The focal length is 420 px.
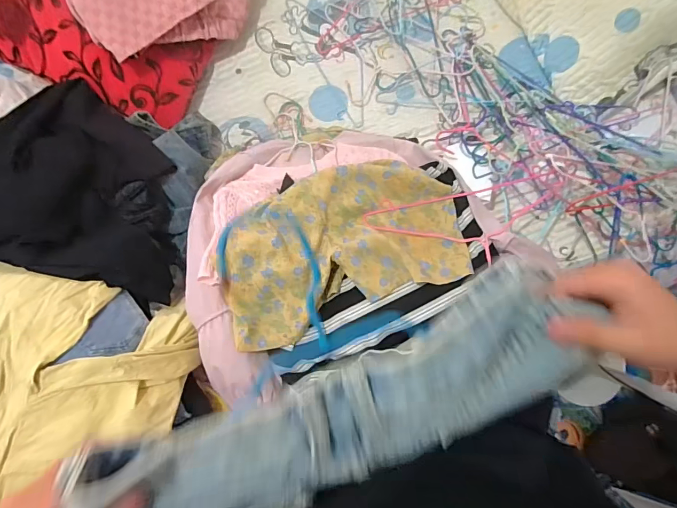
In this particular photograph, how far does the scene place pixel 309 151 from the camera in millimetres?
903

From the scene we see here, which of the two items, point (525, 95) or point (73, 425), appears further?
point (525, 95)

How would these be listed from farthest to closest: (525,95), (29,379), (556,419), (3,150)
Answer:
(525,95) > (3,150) > (29,379) > (556,419)

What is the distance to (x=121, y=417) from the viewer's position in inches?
25.94

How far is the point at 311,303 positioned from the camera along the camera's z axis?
78.8 centimetres

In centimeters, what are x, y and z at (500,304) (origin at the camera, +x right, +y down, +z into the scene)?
(9.6, 3.0, 24.7)

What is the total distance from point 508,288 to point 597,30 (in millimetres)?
918

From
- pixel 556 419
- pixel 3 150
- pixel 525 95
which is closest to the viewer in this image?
pixel 556 419

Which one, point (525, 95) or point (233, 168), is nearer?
point (233, 168)

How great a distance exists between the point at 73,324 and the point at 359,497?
20.77 inches

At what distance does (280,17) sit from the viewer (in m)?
0.994

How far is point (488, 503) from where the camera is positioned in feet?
1.221

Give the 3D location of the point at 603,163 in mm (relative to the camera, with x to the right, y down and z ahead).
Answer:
(551, -189, 865)

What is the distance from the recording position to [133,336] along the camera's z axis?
711 millimetres

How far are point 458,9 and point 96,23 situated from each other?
78.4cm

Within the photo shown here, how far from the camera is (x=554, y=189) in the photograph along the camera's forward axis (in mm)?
880

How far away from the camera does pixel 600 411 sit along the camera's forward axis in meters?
0.345

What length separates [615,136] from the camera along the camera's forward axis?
0.900m

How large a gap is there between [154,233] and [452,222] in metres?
0.589

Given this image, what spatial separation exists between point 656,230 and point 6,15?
1424mm

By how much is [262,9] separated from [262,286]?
68.5 cm

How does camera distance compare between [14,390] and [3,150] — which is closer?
[14,390]

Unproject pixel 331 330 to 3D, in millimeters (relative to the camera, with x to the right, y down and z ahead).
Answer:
(-13, 147, 798)
